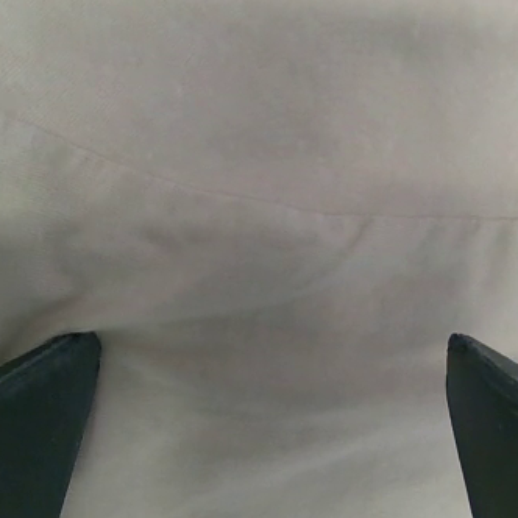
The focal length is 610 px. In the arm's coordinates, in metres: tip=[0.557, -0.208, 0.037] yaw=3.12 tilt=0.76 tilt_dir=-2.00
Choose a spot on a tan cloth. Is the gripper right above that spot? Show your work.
Tan cloth: at (275, 142)
Going straight down, the gripper lands at: (247, 324)
Offset right in the image ≈ 0.007 m
Offset up in the image ≈ 0.048 m
Image right, in the arm's axes = (cos(yaw), sin(yaw)) = (cos(3.12), sin(3.12)) = (-1.000, 0.022)
Image up, in the arm's axes = (-sin(yaw), cos(yaw)) = (-0.022, -1.000)
Move = offset right * image right + offset up * image up = 0.007 * (-1.000, 0.022) + 0.048 * (-0.022, -1.000) = (-0.008, -0.048) m
Goal = tip + move = (0.557, -0.208) + (-0.008, -0.048) = (0.549, -0.256) m
Length of the move = sqrt((-0.008)^2 + (-0.048)^2) = 0.049 m
Lined up (within 0.02 m)? 0.049 >= 0.02, so no
